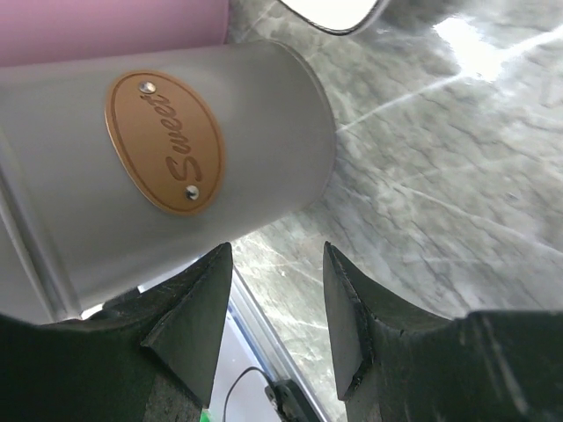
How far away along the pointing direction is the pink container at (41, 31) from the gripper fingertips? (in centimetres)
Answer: Estimated 8.4 cm.
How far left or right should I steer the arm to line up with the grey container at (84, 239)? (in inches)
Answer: 2.5 in left or so.
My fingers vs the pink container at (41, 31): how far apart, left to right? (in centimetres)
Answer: Estimate: 11.1 cm left.
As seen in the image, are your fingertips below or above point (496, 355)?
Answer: The fingertips appear above point (496, 355) in the image.
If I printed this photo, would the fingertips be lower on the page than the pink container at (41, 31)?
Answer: Yes.
